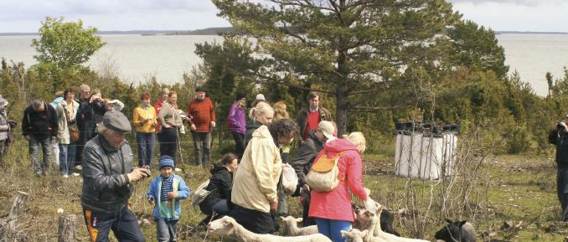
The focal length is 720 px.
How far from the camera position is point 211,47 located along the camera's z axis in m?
21.3

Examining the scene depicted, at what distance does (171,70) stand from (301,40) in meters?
56.9

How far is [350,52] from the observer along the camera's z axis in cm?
2077

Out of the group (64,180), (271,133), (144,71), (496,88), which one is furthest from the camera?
(144,71)

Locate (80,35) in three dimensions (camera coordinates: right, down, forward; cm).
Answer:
(-1677, -703, 5946)

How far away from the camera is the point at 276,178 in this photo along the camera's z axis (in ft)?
24.0

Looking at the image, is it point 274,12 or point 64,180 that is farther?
point 274,12

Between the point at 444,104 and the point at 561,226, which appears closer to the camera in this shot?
the point at 561,226

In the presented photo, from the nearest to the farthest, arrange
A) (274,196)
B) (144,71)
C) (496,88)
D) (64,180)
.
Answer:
(274,196), (64,180), (496,88), (144,71)

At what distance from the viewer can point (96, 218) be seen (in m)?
6.47

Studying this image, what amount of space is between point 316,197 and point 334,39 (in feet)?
42.7

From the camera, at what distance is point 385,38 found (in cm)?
1993

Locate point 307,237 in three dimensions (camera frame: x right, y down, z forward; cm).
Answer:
(23, 113, 697)

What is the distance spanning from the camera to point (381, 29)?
19001 millimetres

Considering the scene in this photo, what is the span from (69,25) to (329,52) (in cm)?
4484

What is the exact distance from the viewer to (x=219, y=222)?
6.97 m

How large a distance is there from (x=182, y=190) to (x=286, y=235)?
4.31ft

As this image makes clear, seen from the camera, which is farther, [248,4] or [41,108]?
[248,4]

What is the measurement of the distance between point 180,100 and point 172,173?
48.5ft

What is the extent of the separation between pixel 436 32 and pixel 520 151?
5007 mm

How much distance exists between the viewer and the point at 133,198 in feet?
35.9

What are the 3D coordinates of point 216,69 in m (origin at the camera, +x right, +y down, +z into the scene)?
(-1.98, -1.50, 21.11)

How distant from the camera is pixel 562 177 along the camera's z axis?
10.6 m
